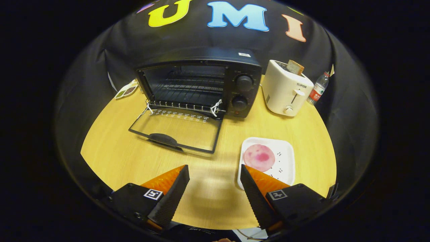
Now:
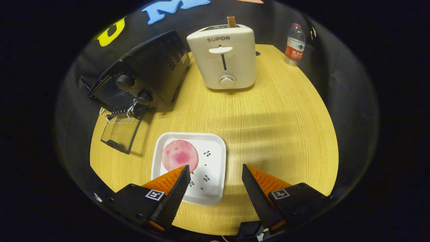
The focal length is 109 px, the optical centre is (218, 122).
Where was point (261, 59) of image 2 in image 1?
hidden
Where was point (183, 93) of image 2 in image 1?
[251, 109]
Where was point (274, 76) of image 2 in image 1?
[303, 111]
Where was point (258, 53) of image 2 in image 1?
hidden
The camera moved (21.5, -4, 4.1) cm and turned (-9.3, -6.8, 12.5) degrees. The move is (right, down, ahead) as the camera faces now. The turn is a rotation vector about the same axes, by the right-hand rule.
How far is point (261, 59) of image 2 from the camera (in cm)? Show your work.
Match in image 1: hidden, so can't triangulate
Depth ≈ 29.3 cm
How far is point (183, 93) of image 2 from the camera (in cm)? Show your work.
Match in image 1: (251, 109)
Lens distortion: too large to triangulate
Depth ≈ 26.6 cm
